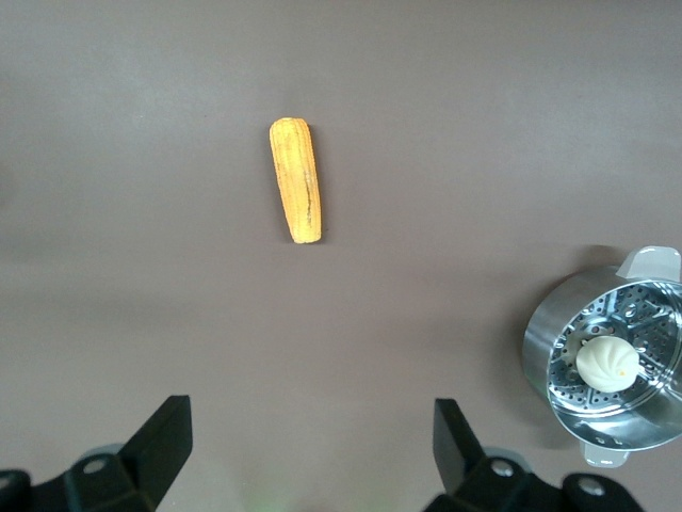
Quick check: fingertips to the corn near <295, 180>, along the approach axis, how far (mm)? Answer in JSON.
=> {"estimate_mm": 352}
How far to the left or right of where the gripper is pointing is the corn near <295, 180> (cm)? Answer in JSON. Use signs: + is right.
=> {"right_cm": -4.4}
